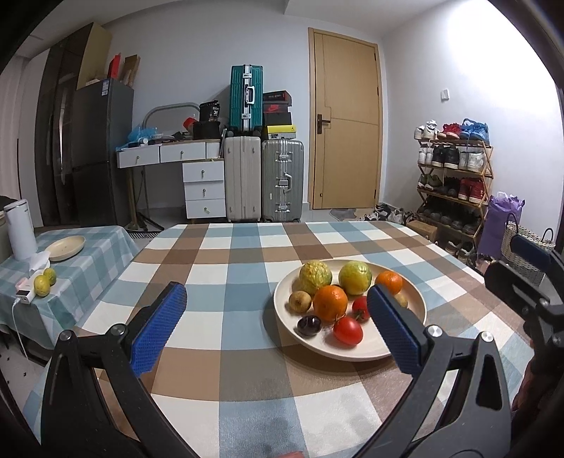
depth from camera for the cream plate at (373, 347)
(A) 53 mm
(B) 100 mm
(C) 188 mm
C
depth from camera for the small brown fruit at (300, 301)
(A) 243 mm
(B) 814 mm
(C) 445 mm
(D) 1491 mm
A
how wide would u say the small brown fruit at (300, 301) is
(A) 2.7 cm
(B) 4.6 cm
A
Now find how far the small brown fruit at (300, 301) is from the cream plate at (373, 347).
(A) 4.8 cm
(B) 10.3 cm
B
